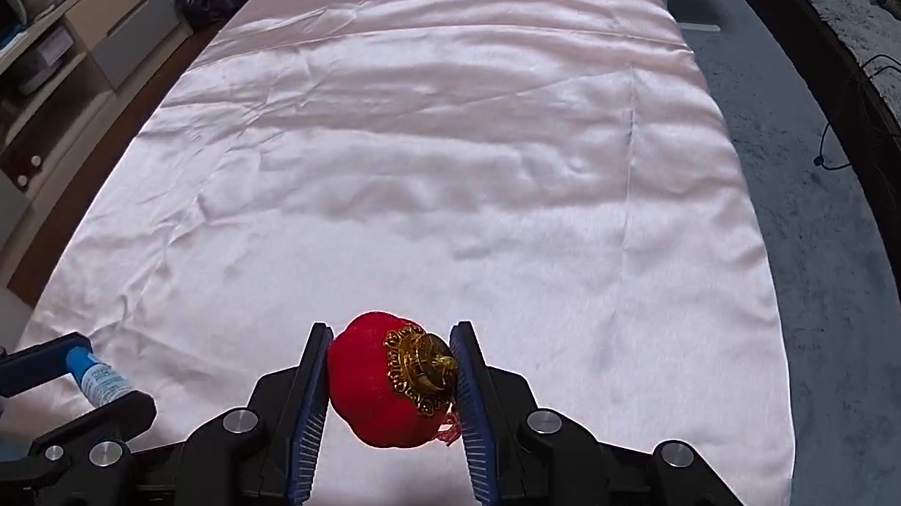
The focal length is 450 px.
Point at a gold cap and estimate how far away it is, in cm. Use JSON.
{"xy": [426, 366], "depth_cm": 10.0}
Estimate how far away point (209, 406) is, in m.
0.220
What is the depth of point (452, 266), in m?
0.238
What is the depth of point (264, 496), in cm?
6.2
